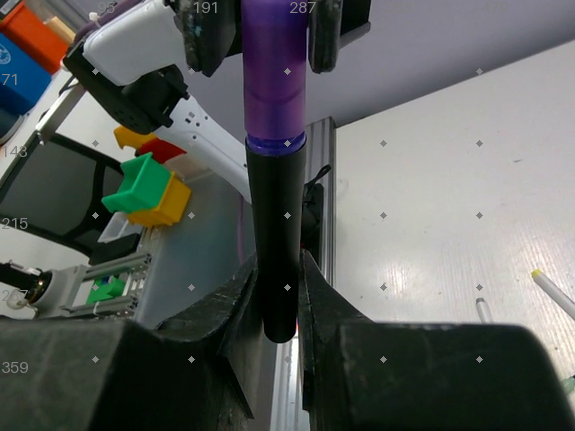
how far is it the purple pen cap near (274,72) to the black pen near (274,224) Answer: In the real scene, the purple pen cap near (274,72) and the black pen near (274,224) are separated by 4.1 cm, point to point.
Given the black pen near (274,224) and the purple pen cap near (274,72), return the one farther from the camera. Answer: Between the black pen near (274,224) and the purple pen cap near (274,72), the greater distance from the camera belongs to the black pen.
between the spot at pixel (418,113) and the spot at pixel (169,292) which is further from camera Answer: Looking at the spot at pixel (418,113) and the spot at pixel (169,292), the one further back is the spot at pixel (169,292).
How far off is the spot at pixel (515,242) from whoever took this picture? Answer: Measured from the camera, the spot at pixel (515,242) is 48.3 cm away.
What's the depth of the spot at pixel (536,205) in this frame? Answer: Looking through the camera, the spot at pixel (536,205) is about 49.4 cm away.
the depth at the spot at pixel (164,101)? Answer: The depth at the spot at pixel (164,101) is 44.7 cm.
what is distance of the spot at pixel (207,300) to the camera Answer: Along the camera's viewing axis, the spot at pixel (207,300) is 9.1 cm out.
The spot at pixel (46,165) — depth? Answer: The distance from the camera to the spot at pixel (46,165) is 137.7 cm.
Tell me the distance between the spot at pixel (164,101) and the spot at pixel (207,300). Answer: The estimated distance from the spot at pixel (207,300) to the spot at pixel (164,101) is 41.8 cm.
